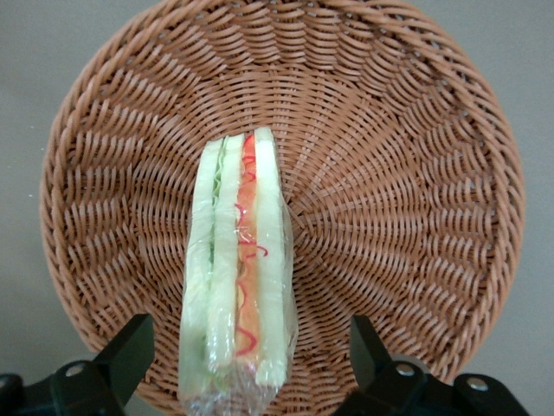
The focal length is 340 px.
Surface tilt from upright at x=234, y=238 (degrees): 50
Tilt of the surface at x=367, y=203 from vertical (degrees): 87
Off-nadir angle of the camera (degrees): 10
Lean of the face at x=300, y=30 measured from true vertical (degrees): 33
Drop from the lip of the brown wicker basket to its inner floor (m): 0.049
